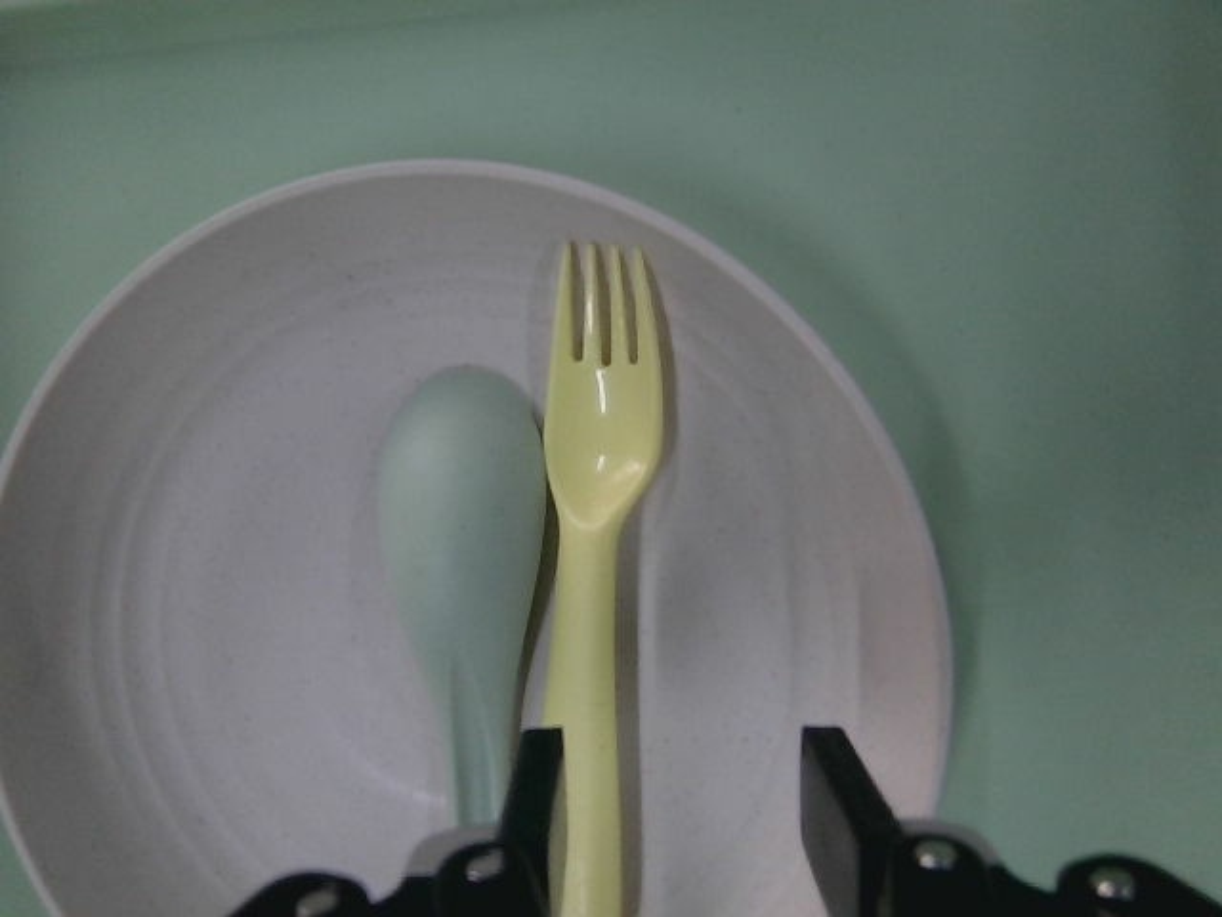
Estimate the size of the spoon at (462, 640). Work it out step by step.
True size ≈ 9.9 cm
Edges: (462, 367), (462, 824)
Size in pixels = 824 - 367 = 457 px
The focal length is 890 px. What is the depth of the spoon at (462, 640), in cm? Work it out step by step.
Distance = focal length * true size / size in pixels = 890 * 9.9 / 457 = 19.3 cm
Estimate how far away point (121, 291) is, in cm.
17.3
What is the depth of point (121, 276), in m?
0.204
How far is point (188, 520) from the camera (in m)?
0.196
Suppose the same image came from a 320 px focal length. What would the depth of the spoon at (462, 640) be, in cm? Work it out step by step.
Distance = focal length * true size / size in pixels = 320 * 9.9 / 457 = 6.9 cm
